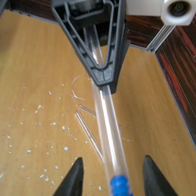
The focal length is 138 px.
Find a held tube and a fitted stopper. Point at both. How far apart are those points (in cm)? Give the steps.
Held tube: at (107, 125), depth ≈ 10.6 cm
Fitted stopper: at (120, 189), depth ≈ 9.0 cm
Offset across the image ≈ 3.5 cm
Depth offset = 10.6 - 9.0 = 1.6 cm
Total distance = √(offset across the image² + depth offset²) = √(3.5² + 1.6²) = 3.8 cm
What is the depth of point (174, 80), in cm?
66.4
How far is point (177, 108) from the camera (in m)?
0.616
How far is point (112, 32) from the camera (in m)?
0.124
